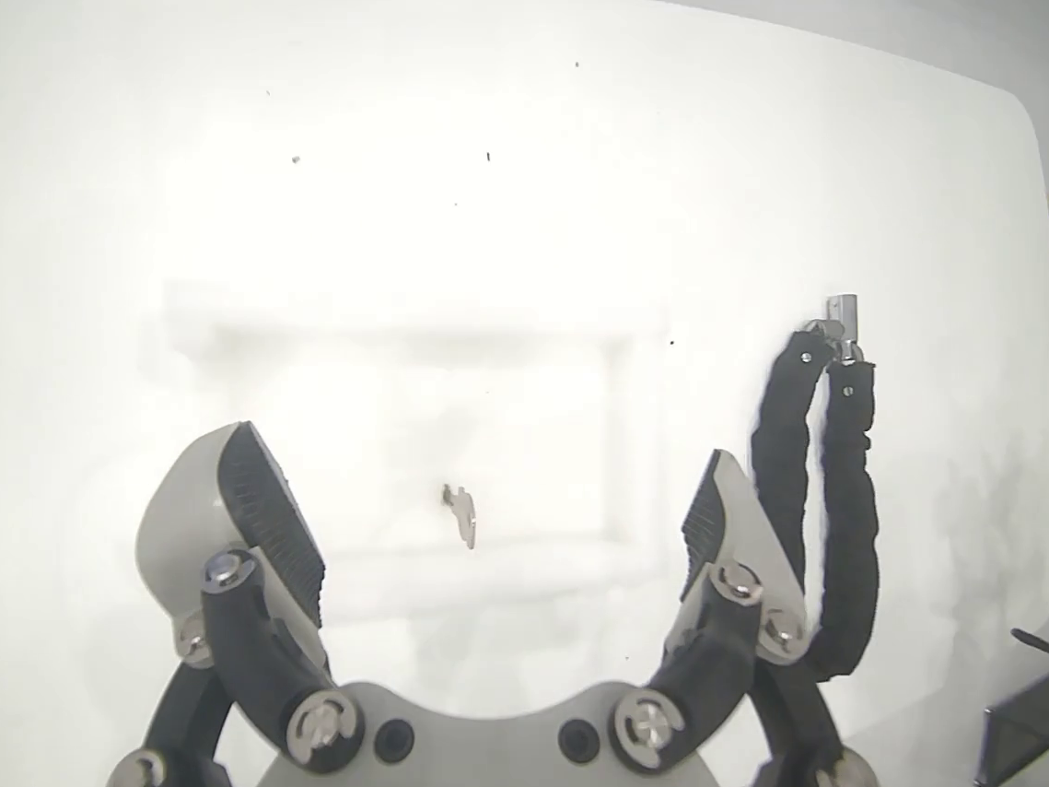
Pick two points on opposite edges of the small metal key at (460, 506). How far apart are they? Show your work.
Actual size ~ 3.3 cm
Edges: (448, 484), (476, 535)
Size in the image = sqrt((476 - 448)**2 + (535 - 484)**2) = 58 px
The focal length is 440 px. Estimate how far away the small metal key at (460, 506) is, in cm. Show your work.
Distance from the camera = focal length * actual size / size in the image = 440 * 3.3 / 58 = 25.0 cm
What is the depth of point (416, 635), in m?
0.263
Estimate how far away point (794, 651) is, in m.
0.075
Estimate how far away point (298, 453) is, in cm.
22.9
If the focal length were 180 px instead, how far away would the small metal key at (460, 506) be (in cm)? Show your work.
Distance from the camera = focal length * actual size / size in the image = 180 * 3.3 / 58 = 10.2 cm
